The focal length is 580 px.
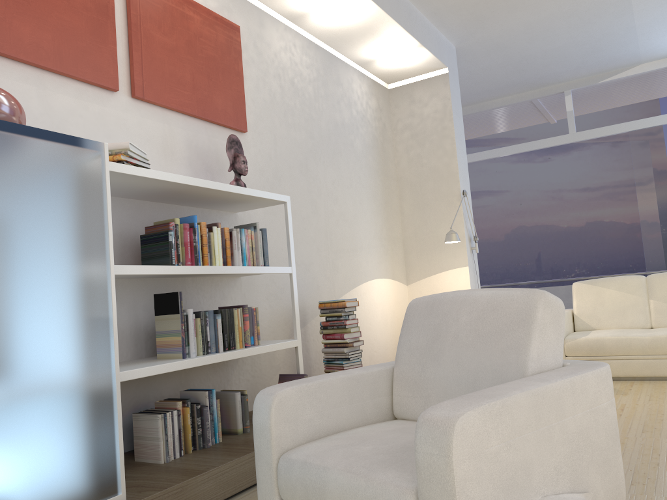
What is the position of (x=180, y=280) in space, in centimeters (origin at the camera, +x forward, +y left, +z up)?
(347, 92, -19)

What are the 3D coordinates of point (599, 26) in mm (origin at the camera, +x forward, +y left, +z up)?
(6299, -2902, 2440)

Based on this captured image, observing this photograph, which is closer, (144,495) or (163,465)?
(144,495)

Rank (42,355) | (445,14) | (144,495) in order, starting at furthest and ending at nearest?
(445,14)
(144,495)
(42,355)

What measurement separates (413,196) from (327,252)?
1774 millimetres

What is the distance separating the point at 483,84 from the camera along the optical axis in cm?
780

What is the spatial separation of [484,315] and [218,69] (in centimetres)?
274

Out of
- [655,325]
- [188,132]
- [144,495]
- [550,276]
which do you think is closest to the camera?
[144,495]

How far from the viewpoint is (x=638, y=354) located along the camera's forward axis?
185 inches

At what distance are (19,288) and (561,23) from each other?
603 cm

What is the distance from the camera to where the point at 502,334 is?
197cm

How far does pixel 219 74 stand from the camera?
156 inches

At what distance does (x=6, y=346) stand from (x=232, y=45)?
113 inches

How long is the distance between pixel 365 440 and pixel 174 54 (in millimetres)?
2736

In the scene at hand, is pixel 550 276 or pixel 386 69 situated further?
pixel 550 276

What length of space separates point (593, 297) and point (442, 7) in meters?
3.12

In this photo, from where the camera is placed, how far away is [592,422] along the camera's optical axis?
1773 mm

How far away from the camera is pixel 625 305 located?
527 cm

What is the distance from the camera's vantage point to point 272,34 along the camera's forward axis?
4642 mm

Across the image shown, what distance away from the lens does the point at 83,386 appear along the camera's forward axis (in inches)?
82.3

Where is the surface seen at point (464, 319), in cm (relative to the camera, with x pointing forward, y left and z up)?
(211, -48, -26)

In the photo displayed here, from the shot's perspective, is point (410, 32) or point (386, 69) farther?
point (386, 69)

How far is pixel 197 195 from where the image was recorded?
3.29 metres
